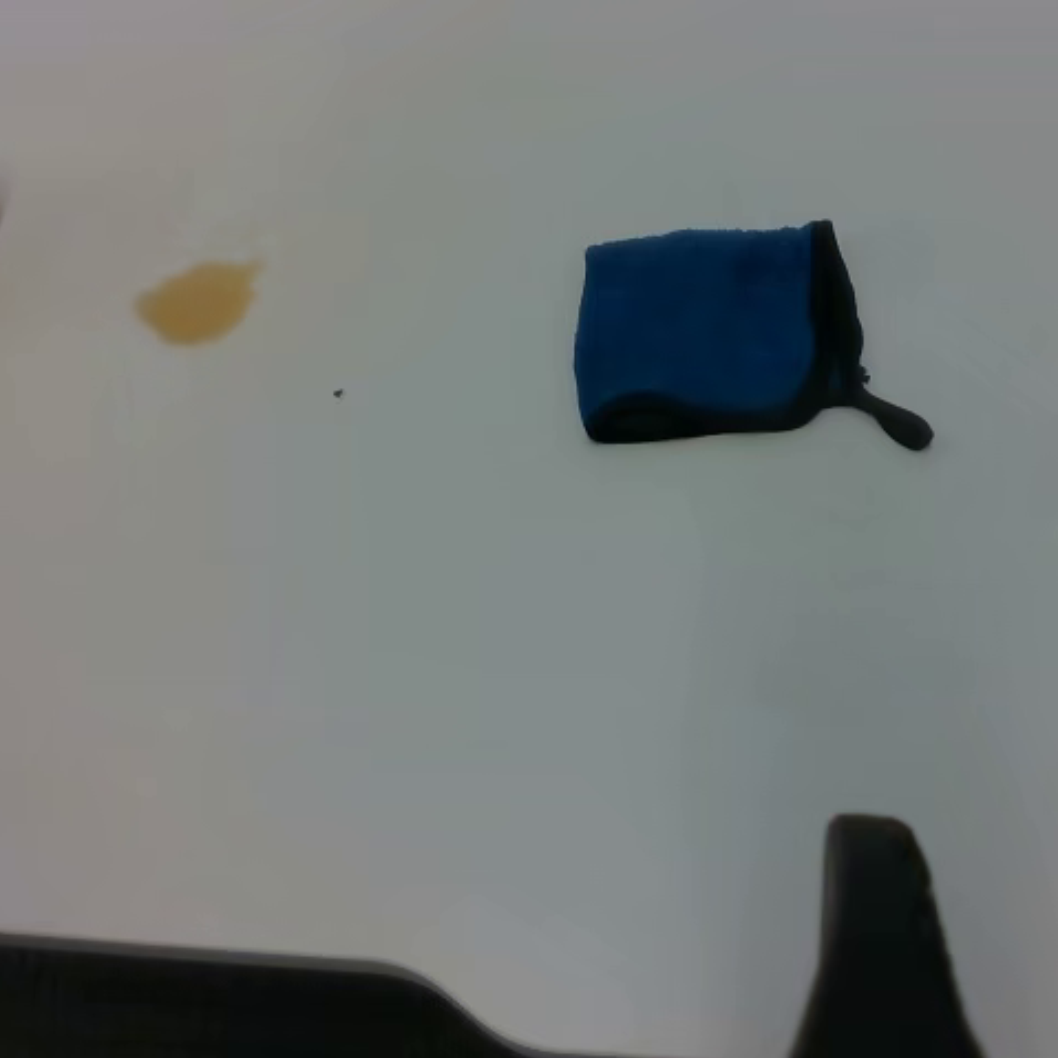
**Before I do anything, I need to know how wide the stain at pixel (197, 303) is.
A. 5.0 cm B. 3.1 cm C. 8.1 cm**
A. 5.0 cm

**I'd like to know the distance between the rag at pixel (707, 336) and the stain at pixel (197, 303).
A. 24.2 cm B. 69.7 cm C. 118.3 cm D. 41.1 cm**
A. 24.2 cm

